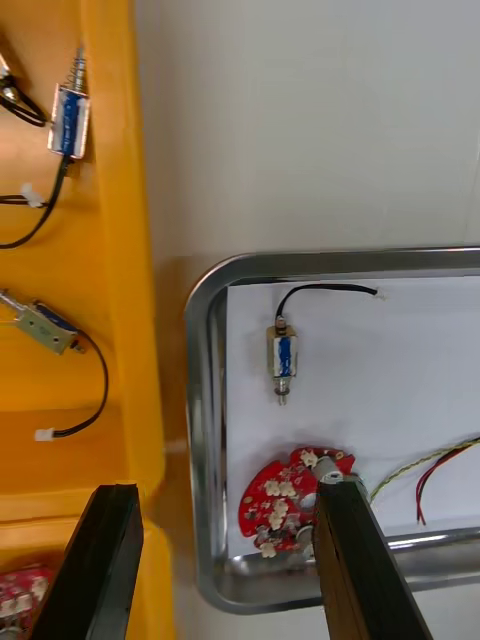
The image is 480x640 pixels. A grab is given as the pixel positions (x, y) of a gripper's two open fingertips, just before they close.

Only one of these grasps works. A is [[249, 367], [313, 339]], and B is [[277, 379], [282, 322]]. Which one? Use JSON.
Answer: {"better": "A", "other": "too_narrow"}

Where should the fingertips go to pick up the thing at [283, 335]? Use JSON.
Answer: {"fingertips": [[249, 354], [309, 349]]}

